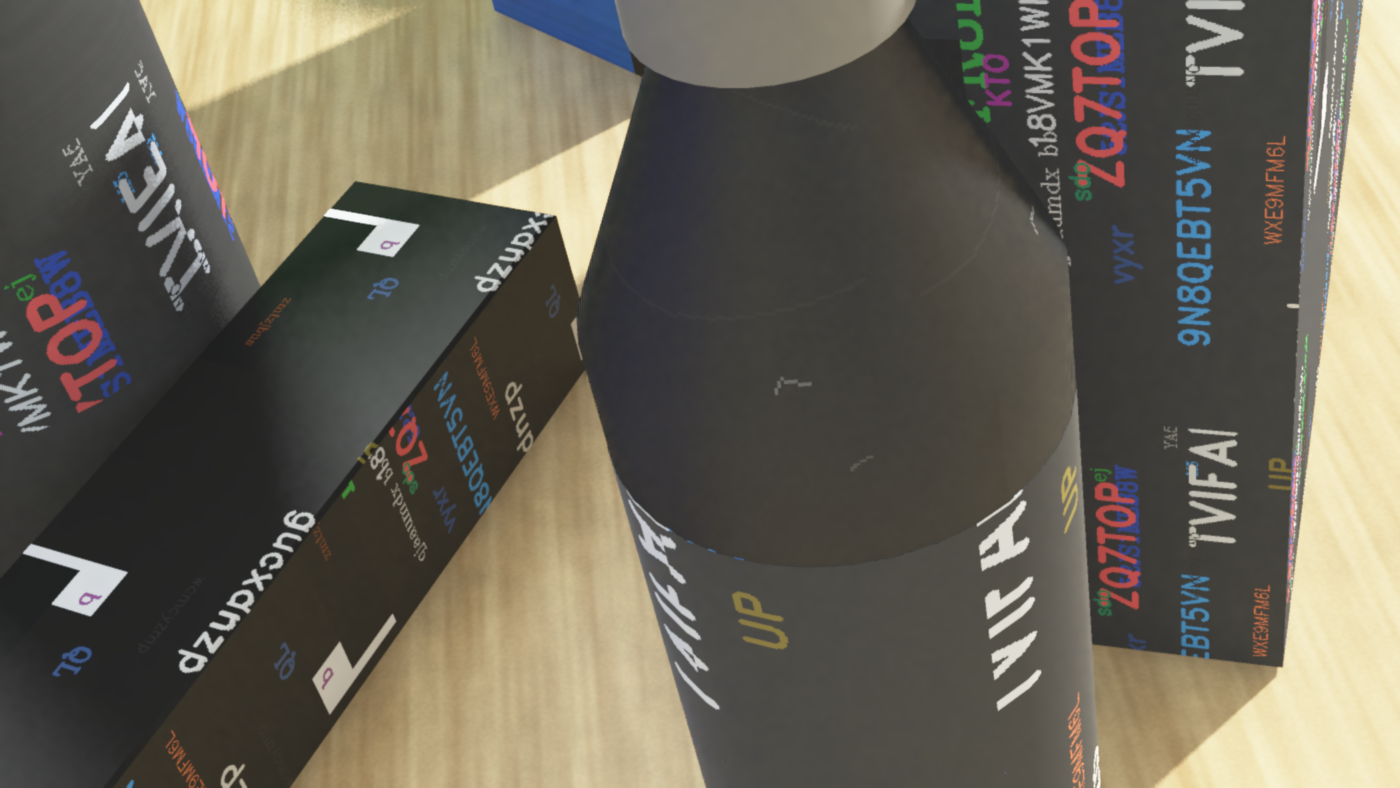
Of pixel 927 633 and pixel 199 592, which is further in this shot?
pixel 199 592

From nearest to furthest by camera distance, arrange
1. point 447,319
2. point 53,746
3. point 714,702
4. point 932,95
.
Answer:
point 932,95 → point 714,702 → point 53,746 → point 447,319

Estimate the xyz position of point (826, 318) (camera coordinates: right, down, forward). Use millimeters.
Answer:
(13, -8, 196)

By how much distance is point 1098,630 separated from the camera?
0.318m

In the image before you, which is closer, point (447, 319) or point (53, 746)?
point (53, 746)

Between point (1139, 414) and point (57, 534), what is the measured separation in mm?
179

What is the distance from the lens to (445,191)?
0.447 m

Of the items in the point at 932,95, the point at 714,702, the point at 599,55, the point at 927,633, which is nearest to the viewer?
the point at 932,95

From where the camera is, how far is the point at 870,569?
0.212 meters

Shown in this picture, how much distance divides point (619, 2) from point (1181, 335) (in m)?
0.113

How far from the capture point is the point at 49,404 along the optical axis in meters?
0.344

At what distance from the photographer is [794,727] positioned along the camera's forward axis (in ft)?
0.768

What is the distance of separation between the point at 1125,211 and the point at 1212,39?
0.029 metres

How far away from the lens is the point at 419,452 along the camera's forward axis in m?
0.344

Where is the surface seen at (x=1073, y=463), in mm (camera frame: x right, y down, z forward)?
(43, 8, 227)

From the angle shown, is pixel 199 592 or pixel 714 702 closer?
pixel 714 702

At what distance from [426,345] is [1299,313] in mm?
155

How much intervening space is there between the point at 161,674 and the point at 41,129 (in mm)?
91

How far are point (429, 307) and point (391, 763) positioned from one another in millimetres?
82

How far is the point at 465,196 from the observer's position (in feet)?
1.458

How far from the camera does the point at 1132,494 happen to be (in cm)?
29.4

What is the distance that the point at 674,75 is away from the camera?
0.188 m

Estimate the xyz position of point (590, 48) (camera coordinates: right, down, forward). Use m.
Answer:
(-0.027, -0.084, 0.476)
